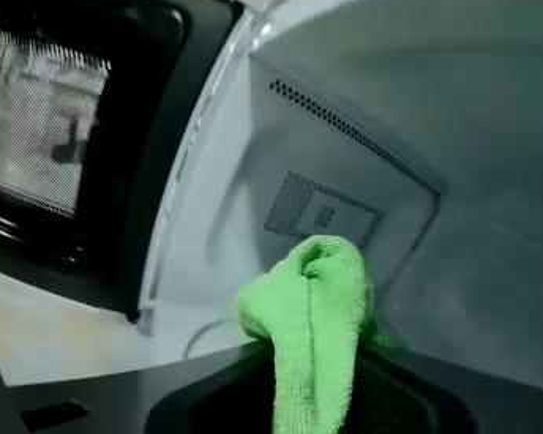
### Quick check: how far is the surface at x=415, y=138 from the cloth at x=314, y=302?
1: 10.4cm
2: 15.1cm
3: 21.9cm
4: 7.1cm
2

### Camera-to-cloth at x=314, y=302 range?
1: 59.8cm
2: 32.5cm
3: 9.6cm
4: 17.7cm
3

### 25cm: is the surface at x=248, y=123 farther than that from the camera?
1: Yes
2: No
2

### Between the surface at x=212, y=114 and the surface at x=368, y=157, which is nearer the lens?
1: the surface at x=368, y=157
2: the surface at x=212, y=114
2

